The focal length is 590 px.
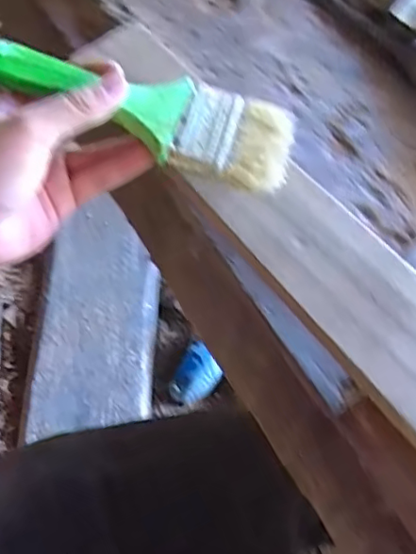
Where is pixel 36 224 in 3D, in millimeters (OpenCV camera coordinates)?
(-99, -30, 337)

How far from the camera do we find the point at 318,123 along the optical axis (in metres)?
0.438

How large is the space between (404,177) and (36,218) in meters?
0.244

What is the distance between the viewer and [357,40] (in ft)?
1.599

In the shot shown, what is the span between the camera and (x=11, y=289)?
3.681 feet

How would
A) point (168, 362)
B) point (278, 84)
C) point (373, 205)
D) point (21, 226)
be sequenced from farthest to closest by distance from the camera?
point (168, 362) → point (278, 84) → point (373, 205) → point (21, 226)

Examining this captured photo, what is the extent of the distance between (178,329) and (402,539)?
0.827 m

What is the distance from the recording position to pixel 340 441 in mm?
343

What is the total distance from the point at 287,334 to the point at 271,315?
17mm

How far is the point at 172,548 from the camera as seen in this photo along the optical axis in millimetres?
398

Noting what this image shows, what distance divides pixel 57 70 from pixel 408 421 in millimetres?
276

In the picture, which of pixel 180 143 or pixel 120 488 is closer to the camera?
pixel 180 143

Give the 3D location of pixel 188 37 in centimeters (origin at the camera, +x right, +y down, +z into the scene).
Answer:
(-1.7, -18.4, 47.6)

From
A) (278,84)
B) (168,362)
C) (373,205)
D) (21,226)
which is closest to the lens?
(21,226)

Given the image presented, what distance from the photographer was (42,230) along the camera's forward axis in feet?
1.126

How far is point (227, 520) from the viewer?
0.422 meters

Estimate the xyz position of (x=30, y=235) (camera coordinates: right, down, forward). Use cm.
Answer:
(-10.3, -2.4, 33.8)

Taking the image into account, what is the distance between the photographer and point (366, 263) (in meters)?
0.341

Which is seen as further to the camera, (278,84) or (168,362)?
(168,362)

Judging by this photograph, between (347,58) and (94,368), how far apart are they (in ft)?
2.312

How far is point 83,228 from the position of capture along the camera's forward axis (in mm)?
1145

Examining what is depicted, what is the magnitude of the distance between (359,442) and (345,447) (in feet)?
0.052

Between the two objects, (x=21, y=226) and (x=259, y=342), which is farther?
(x=259, y=342)
